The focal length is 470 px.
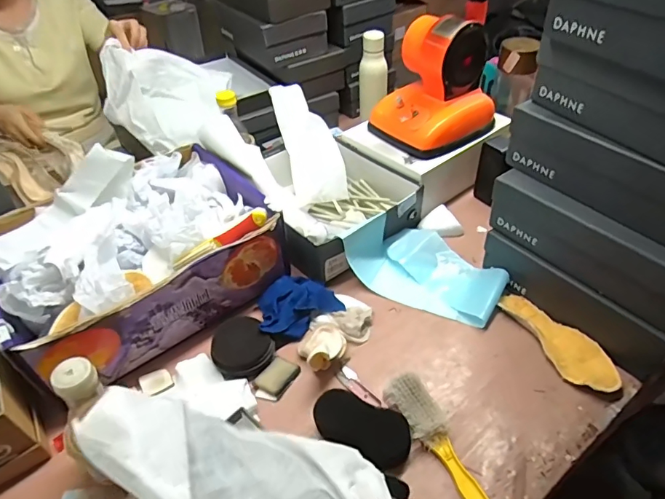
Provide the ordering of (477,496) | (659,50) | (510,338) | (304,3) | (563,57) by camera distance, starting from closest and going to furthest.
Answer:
(659,50)
(477,496)
(563,57)
(510,338)
(304,3)

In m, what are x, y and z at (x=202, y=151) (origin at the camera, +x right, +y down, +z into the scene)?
(-0.240, -0.181, 0.883)

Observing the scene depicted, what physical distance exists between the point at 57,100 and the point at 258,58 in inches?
21.33

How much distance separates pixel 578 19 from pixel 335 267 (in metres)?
0.486

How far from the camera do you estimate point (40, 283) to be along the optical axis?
0.649 meters

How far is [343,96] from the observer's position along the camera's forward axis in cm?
119.7

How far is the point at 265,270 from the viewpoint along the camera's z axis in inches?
30.39

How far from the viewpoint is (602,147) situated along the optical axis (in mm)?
597

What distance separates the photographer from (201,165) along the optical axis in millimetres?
864

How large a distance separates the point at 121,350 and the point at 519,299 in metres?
0.610

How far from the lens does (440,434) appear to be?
1.910ft

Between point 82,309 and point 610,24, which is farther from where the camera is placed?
point 82,309

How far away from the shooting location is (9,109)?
104.4 centimetres

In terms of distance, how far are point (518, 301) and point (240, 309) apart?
0.453 m

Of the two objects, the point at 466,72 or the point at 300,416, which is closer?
the point at 300,416

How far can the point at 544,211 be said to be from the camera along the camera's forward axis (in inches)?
26.08

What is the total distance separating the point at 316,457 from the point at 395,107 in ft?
2.446

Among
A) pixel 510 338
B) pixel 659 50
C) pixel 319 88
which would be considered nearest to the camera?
pixel 659 50

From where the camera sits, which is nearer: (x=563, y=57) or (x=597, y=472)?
(x=563, y=57)

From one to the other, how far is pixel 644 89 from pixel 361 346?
0.492 m

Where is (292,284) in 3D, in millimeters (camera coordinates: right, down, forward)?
(-66, 58, 776)

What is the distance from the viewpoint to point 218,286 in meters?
0.727

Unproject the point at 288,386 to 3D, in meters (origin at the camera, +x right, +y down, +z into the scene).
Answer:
(-0.063, 0.198, 0.672)
